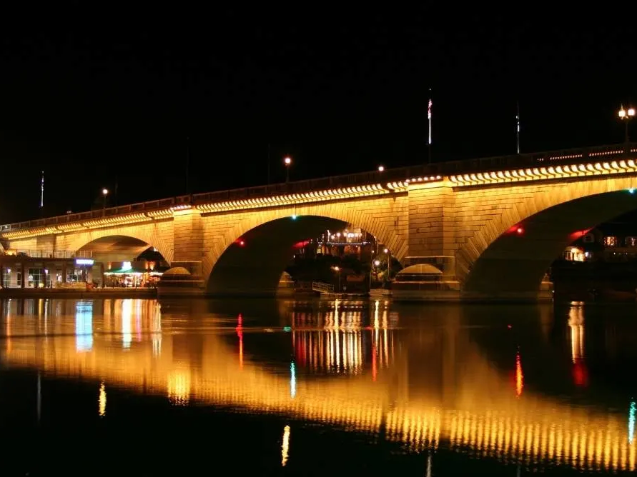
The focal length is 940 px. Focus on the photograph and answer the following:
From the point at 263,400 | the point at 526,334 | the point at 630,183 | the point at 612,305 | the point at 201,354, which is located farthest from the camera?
the point at 612,305

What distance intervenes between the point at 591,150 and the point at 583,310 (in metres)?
13.6

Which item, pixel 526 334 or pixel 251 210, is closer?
pixel 526 334

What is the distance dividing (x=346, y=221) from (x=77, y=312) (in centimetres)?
2396

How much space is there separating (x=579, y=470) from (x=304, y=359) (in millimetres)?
13836

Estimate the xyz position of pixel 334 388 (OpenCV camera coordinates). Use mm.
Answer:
(357, 3246, 20301)

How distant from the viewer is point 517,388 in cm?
2042

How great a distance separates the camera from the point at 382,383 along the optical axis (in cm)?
2101

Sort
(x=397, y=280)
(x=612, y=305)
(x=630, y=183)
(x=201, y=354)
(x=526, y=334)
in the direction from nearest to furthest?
1. (x=201, y=354)
2. (x=526, y=334)
3. (x=630, y=183)
4. (x=397, y=280)
5. (x=612, y=305)

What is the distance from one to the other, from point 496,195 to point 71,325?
27.8 meters

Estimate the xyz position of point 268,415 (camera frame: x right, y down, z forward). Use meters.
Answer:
(-0.89, 3.15, 16.68)

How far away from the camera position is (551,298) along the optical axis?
6659 centimetres

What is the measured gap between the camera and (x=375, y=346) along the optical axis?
30.6 m

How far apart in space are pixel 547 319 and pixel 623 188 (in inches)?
337

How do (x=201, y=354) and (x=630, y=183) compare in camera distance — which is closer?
(x=201, y=354)

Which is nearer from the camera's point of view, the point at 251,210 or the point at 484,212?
the point at 484,212

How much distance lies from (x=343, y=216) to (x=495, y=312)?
63.1 feet

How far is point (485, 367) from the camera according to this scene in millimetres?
24666

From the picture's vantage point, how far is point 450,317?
47.2m

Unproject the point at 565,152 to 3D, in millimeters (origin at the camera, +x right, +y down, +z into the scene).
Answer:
(13834, -4818, 52277)

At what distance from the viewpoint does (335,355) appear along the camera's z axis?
2752 centimetres

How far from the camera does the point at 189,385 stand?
20.4m

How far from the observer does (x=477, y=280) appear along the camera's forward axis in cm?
6016
